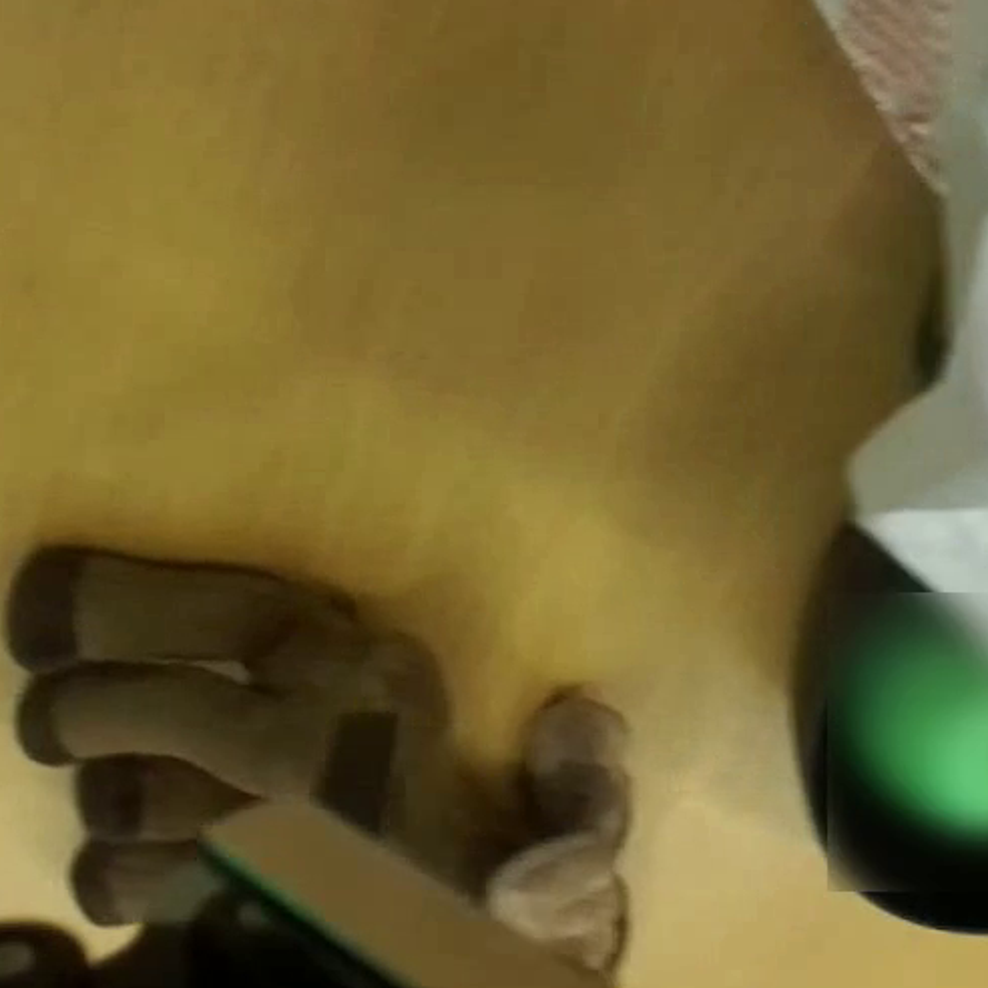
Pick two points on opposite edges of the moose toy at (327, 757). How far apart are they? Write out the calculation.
Actual size ≈ 19.0 cm
Endpoints: (16, 727), (630, 788)
Size in pixels = √((630 − 16)² + (788 − 727)²) = 617 px
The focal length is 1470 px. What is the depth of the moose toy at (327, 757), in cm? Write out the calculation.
Distance = focal length × actual size ÷ size in pixels = 1470 × 19.0 ÷ 617 = 45.3 cm
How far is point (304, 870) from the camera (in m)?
0.116
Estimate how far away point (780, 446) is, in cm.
43.9
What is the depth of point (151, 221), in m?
0.370
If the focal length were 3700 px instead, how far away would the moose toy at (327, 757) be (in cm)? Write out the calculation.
Distance = focal length × actual size ÷ size in pixels = 3700 × 19.0 ÷ 617 = 113.9 cm
